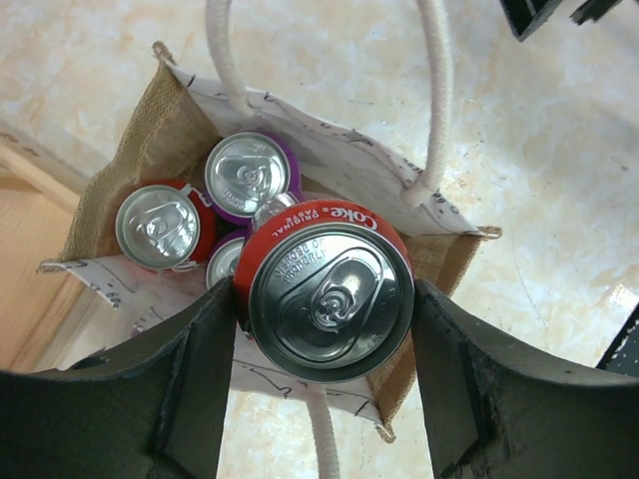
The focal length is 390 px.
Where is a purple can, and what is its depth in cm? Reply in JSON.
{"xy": [250, 175], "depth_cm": 24.8}
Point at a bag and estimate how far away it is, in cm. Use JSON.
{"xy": [135, 150], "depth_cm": 22.3}
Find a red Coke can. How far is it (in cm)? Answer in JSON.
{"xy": [331, 299], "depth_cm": 12.8}
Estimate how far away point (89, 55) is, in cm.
35.4
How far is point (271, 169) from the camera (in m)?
0.249
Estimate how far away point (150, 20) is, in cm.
35.4
